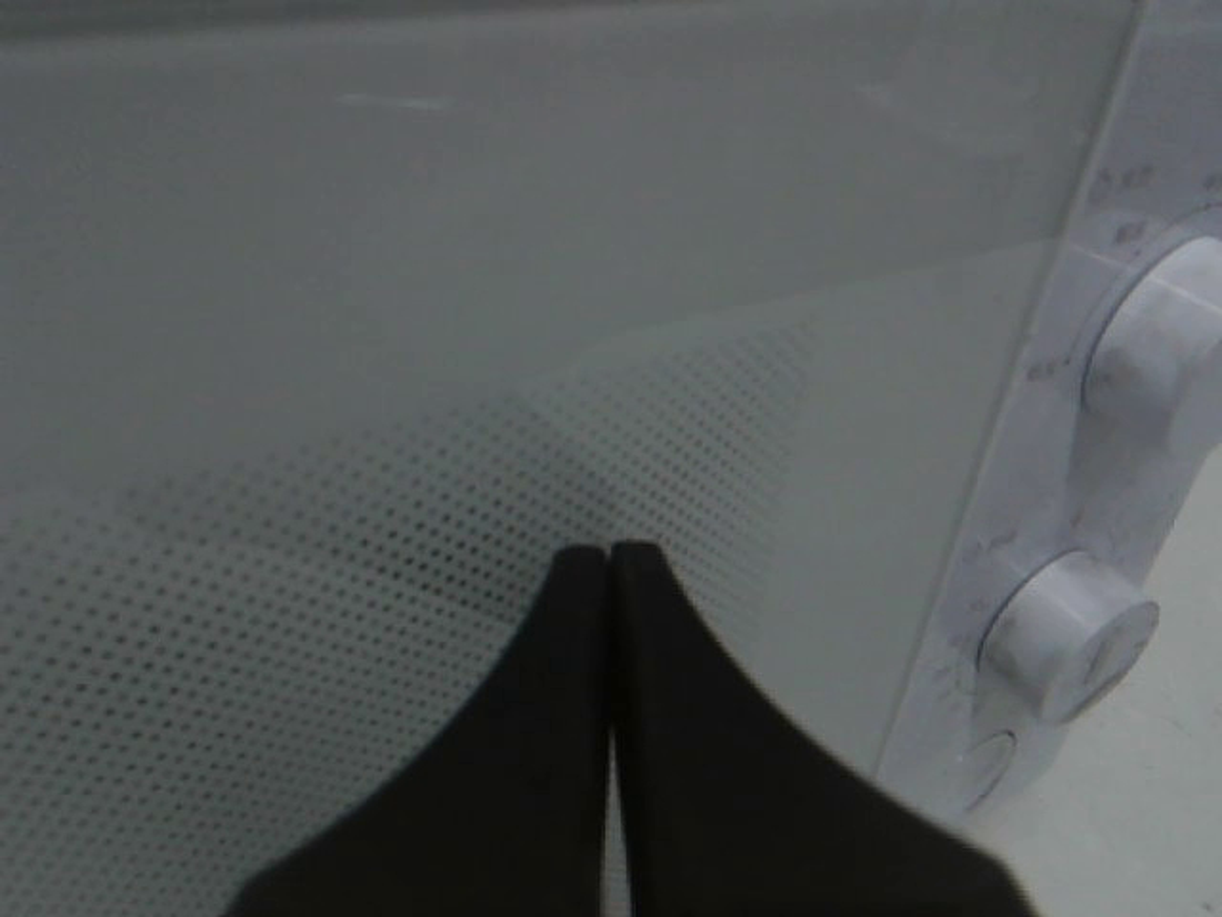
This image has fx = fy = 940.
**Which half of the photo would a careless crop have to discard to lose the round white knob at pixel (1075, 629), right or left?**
right

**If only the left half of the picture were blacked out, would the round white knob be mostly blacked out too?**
no

